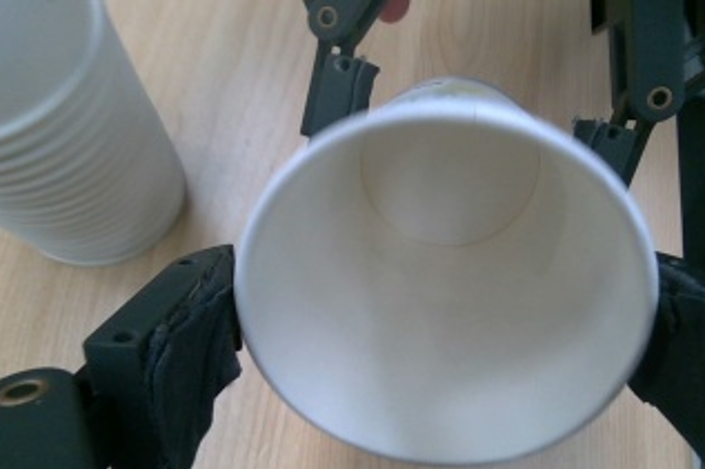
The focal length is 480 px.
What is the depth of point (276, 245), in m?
0.09
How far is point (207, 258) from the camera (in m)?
0.09
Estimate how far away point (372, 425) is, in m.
0.09
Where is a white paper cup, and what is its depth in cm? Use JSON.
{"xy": [445, 272], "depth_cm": 13.4}
